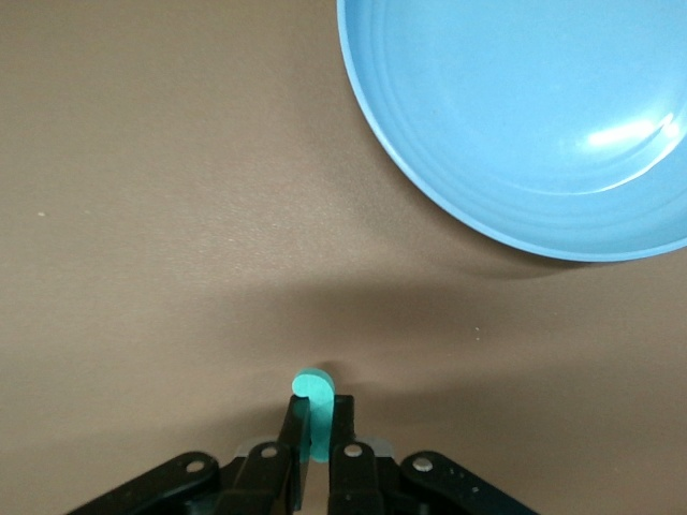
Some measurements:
Q: Please report the distance between the lens and the point at (196, 181). Give it in cm.
A: 18.1 centimetres.
Q: Please report the distance between the lens and the point at (9, 164). Give it in cm.
A: 17.9 centimetres.
Q: Please report the distance between the lens and the point at (154, 487). Give it in cm.
A: 10.0 centimetres.
Q: Please report the distance between the lens and the point at (403, 56). Give it in cm.
A: 17.6 centimetres.
Q: Please report the distance between the lens and the point at (4, 271). Give it in cm.
A: 17.8 centimetres.
Q: Please report the distance between the lens and the point at (321, 445). Give it in cm.
A: 15.1 centimetres.
Q: the depth at the point at (639, 261) in cm?
A: 18.5 centimetres.
